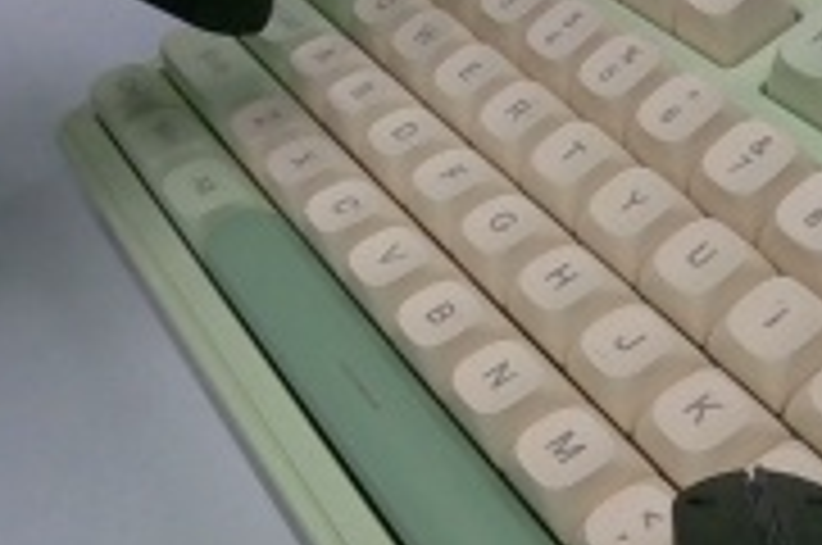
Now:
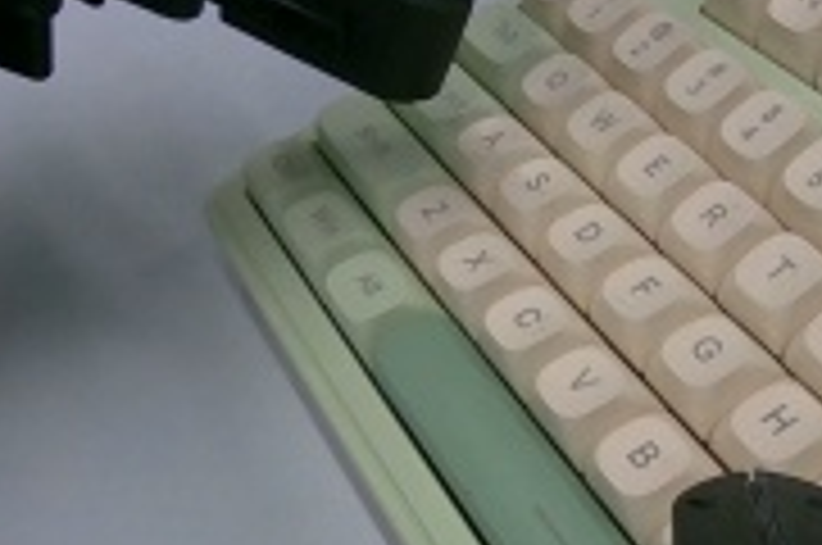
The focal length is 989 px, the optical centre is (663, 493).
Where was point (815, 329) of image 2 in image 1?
[600, 201]
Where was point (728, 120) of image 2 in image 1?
[535, 28]
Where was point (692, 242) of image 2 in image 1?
[498, 136]
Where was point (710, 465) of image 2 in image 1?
[503, 323]
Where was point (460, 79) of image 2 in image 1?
[298, 6]
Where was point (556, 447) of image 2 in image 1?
[369, 319]
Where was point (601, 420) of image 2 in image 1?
[407, 289]
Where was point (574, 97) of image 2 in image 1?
[400, 16]
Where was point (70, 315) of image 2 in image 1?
out of view
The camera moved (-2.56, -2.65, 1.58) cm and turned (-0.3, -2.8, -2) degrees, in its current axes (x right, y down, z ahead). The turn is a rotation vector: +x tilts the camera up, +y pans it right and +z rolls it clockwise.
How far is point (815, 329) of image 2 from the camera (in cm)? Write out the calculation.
Match in image 1: (600, 201)
Lens distortion: small
Without the rotation = (600, 201) rotated by (0.3, 2.8, 2) degrees = (659, 195)
Disparity in x = 659 - 815 = -156 px
Pixels from centre = 659 - 663 = -4 px
Depth = (focal length * move right - pixels from centre * move ahead) / disparity = (989 * (-2.56) - (-4) * 1.58) / (-156) = (-2531.84 - (-6.32)) / (-156) = -2525.52 / (-156) = 16.2 cm
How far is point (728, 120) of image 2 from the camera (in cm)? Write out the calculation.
Match in image 1: (535, 28)
Lens distortion: small
Without the rotation = (535, 28) rotated by (0.3, 2.8, 2) degrees = (600, 21)
Disparity in x = 600 - 728 = -128 px
Pixels from centre = 600 - 663 = -63 px
Depth = (focal length * move right - pixels from centre * move ahead) / disparity = (989 * (-2.56) - (-63) * 1.58) / (-128) = (-2531.84 - (-99.54)) / (-128) = -2432.3 / (-128) = 19.0 cm
